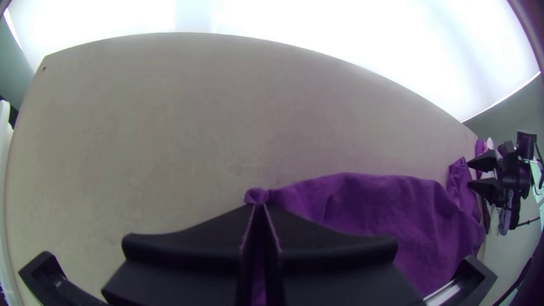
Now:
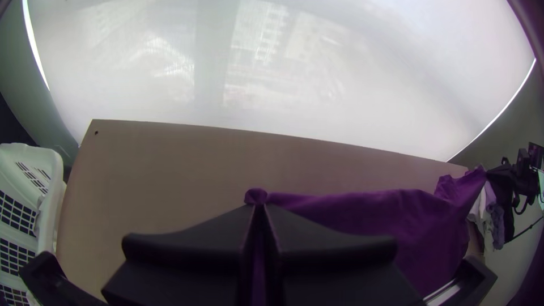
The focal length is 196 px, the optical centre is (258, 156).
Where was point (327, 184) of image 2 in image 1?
[334, 108]
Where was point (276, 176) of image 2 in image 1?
[256, 88]
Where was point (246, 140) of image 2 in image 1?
[215, 43]
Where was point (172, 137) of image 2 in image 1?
[118, 50]
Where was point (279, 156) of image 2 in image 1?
[263, 63]
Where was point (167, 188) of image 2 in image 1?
[98, 113]
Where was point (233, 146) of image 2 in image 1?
[194, 50]
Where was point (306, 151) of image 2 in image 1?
[303, 62]
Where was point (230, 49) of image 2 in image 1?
out of view
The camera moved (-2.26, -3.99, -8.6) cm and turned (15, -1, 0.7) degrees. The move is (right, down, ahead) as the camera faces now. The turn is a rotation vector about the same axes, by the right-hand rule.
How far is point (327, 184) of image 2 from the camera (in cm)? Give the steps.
Match in image 1: (334, 108)
Lens distortion: too large to triangulate
Estimated depth ≈ 26.4 cm
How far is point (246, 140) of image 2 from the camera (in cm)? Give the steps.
Match in image 1: (215, 43)
Lens distortion: too large to triangulate
Estimated depth ≈ 27.2 cm
